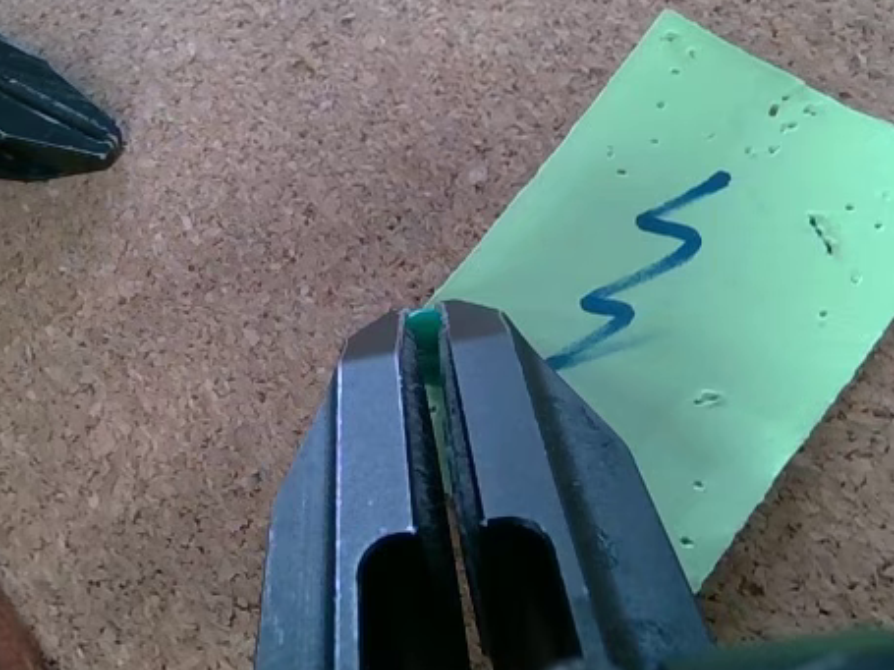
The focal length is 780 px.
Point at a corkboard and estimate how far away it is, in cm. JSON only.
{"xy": [344, 34], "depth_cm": 15.0}
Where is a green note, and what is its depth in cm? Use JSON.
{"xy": [729, 230], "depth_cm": 11.5}
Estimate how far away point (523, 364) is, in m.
0.081
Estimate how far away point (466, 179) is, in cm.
13.0
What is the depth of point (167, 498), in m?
0.116
